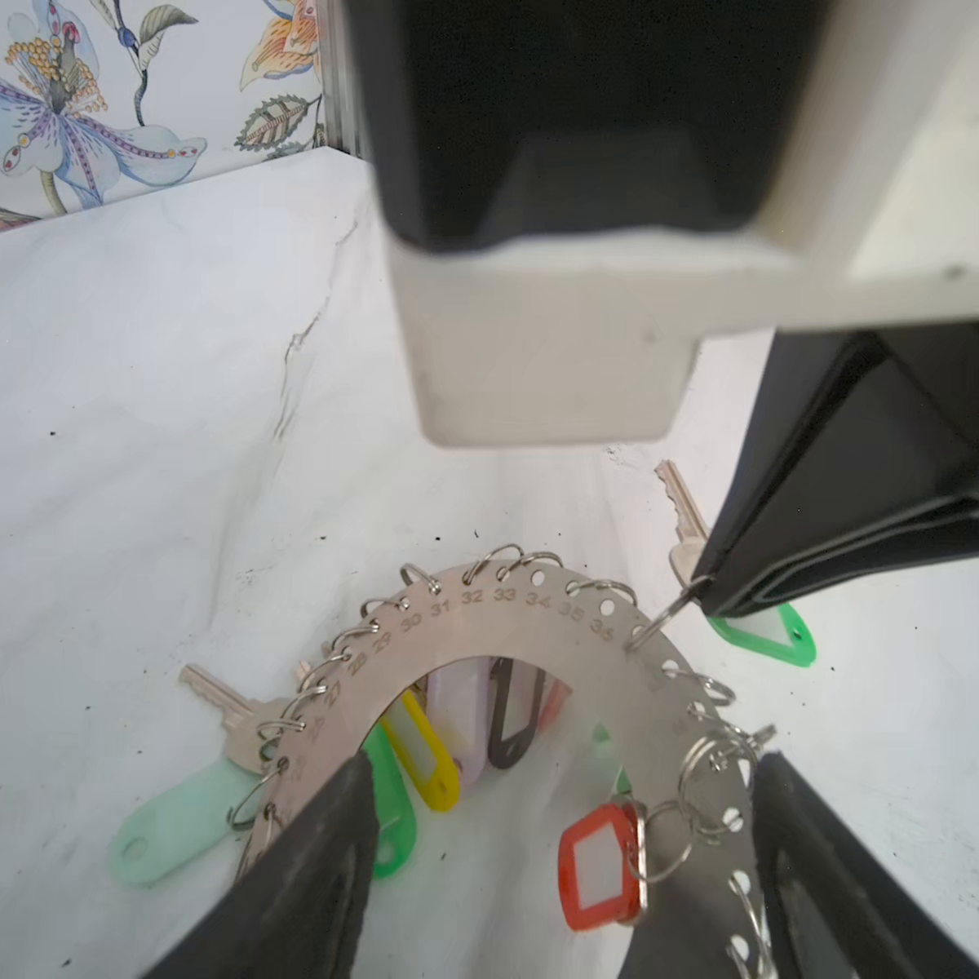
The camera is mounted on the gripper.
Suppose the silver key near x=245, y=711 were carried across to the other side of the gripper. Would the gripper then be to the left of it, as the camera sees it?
yes
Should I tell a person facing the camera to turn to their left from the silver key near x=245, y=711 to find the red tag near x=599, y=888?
yes
